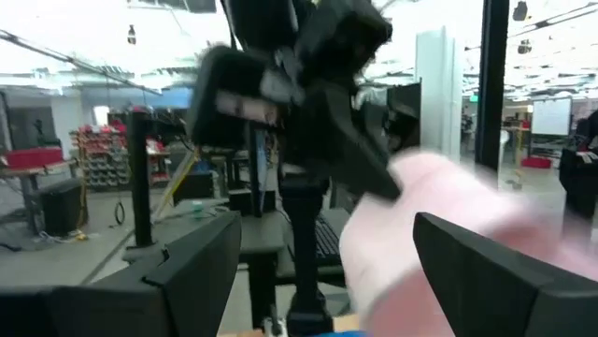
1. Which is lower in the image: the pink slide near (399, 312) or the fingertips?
The pink slide near (399, 312)
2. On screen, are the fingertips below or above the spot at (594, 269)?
Above
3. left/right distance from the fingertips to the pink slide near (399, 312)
1.5 in right
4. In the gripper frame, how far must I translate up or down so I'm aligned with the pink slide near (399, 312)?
2.3 in down
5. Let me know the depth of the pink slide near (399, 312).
Roughly 5.7 in
